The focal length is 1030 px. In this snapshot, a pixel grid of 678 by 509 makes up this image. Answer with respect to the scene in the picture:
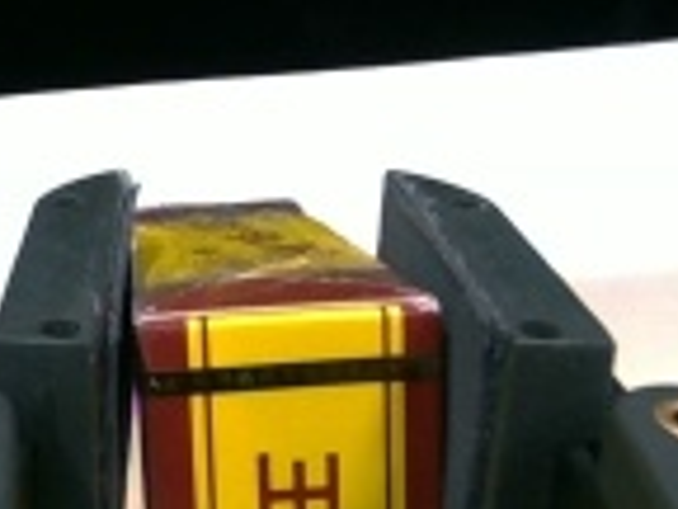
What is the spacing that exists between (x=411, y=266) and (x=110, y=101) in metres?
0.317

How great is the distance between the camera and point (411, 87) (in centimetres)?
42.7

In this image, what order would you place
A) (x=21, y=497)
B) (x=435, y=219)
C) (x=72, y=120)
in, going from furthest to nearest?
(x=72, y=120)
(x=435, y=219)
(x=21, y=497)

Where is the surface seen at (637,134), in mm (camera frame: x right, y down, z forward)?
(111, -46, 412)

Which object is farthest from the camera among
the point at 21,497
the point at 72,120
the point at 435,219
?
the point at 72,120

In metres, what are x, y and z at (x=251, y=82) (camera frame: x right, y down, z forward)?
(-0.036, -0.069, 0.410)

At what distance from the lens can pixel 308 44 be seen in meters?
1.053

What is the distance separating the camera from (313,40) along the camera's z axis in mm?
1053

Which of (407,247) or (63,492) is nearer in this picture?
(63,492)

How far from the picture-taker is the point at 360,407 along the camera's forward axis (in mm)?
83

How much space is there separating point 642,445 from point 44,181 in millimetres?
303

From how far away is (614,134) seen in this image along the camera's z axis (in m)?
0.410

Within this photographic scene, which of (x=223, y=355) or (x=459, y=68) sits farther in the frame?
(x=459, y=68)

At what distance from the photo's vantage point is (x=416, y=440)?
8.4cm

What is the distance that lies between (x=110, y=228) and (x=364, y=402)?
3.2cm

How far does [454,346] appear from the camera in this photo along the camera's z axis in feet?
0.280

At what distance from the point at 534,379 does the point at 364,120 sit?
32.8 cm

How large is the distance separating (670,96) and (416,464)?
386mm

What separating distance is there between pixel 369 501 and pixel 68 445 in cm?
2.5

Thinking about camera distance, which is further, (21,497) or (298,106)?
(298,106)

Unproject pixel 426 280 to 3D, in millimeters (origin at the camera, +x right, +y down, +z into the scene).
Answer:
(7, 2, 95)

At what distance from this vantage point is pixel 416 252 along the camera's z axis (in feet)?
0.328

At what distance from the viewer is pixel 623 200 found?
1.213ft
